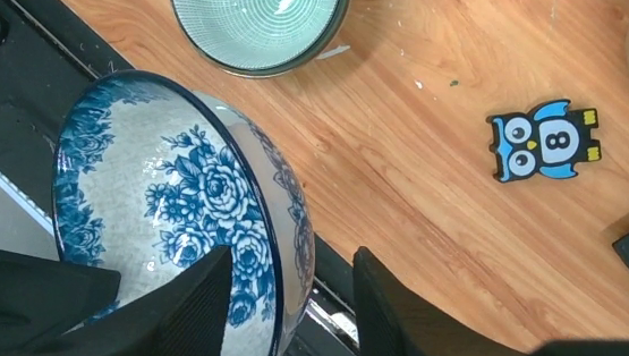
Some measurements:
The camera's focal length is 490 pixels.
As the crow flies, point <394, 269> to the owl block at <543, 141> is 0.143 m.
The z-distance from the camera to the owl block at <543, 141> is 0.337 m.
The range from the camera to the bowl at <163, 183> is 0.199 m.
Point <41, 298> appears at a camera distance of 0.182 m.
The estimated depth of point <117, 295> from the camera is 0.199 m.
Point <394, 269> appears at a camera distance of 0.383 m.
